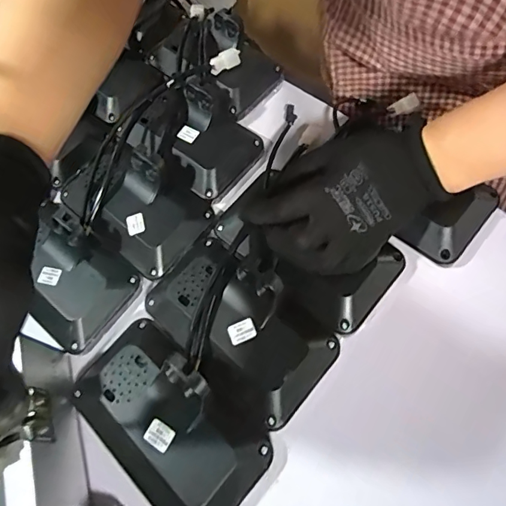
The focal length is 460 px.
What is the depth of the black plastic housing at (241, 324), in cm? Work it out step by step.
Opposite edges: (176, 265), (308, 396)
Real size ≈ 15.1 cm
Size in the image = sqrt((308 - 176)^2 + (396 - 265)^2) = 186 px
Distance from the camera = focal length * real size / size in the image = 460 * 15.1 / 186 = 37.3 cm
